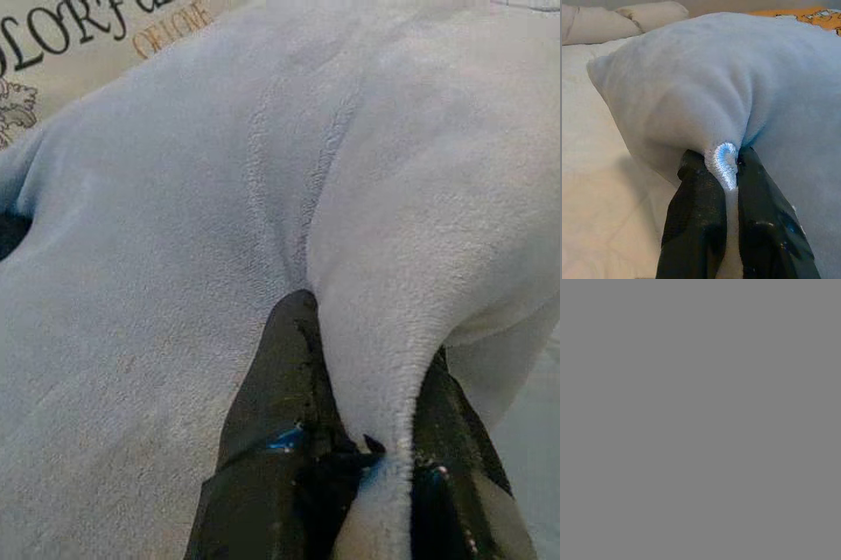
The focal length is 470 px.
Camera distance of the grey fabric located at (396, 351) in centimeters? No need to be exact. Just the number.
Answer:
6
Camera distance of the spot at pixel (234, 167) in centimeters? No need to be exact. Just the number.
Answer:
12
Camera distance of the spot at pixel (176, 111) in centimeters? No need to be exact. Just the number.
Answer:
13
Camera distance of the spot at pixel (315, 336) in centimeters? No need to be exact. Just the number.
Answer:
7
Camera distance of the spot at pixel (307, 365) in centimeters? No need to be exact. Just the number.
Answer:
6
